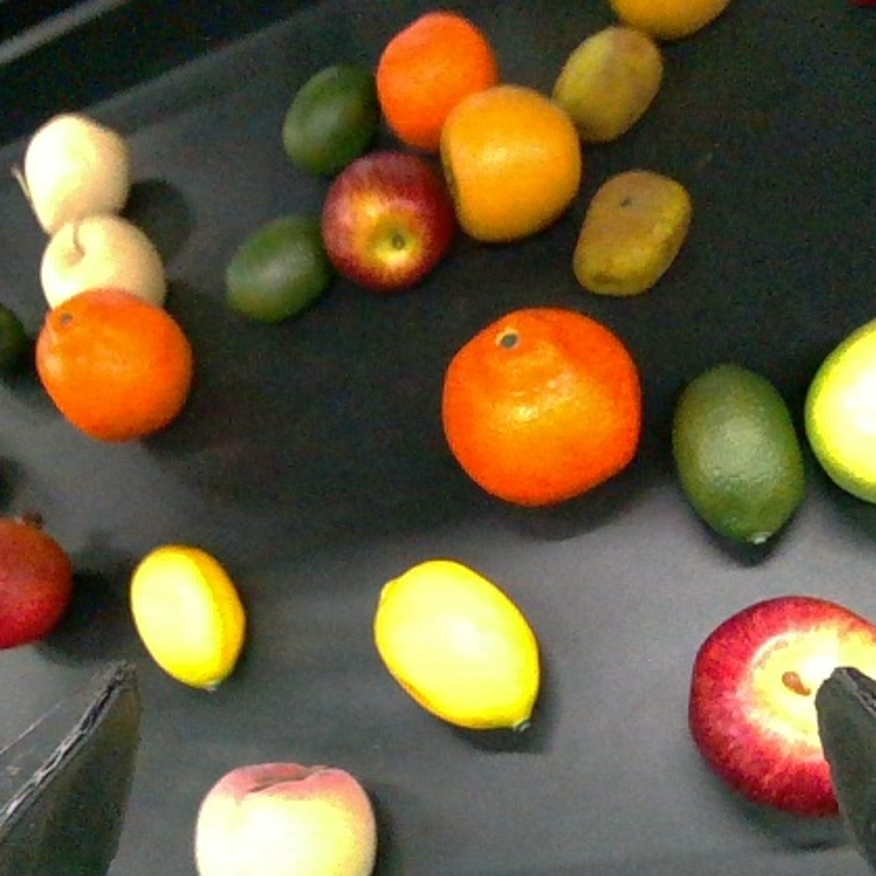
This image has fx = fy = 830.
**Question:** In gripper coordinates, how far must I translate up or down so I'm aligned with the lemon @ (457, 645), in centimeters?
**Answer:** down 17

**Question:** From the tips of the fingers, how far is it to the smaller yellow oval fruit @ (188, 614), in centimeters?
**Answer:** 37

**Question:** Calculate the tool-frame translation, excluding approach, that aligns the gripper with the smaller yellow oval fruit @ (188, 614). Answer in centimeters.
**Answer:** left 12, down 20

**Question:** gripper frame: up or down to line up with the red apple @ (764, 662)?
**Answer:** down

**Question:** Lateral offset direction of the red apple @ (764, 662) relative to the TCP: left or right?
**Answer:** right

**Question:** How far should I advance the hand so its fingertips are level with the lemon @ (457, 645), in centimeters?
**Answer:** 22

